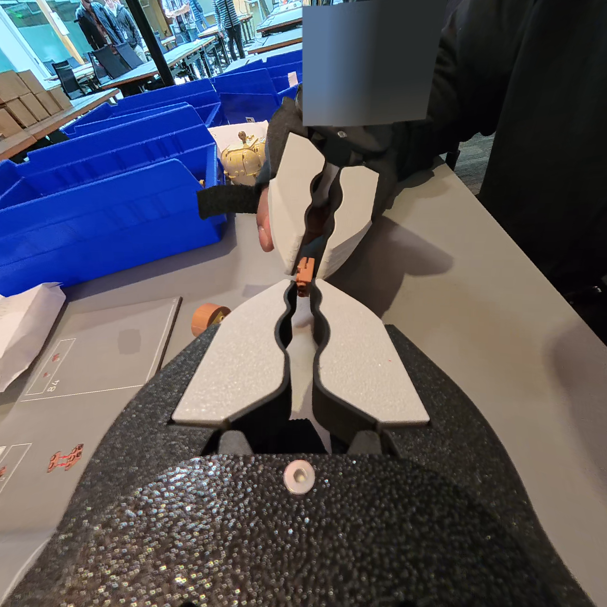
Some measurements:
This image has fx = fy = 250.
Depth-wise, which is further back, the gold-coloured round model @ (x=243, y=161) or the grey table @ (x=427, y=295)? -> the gold-coloured round model
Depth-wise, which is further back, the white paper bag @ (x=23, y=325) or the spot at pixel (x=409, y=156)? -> the spot at pixel (x=409, y=156)
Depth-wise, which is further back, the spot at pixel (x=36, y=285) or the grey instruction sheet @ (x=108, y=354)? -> the spot at pixel (x=36, y=285)
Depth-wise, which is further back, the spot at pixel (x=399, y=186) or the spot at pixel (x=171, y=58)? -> the spot at pixel (x=171, y=58)
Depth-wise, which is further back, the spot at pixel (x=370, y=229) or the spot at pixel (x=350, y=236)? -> the spot at pixel (x=370, y=229)
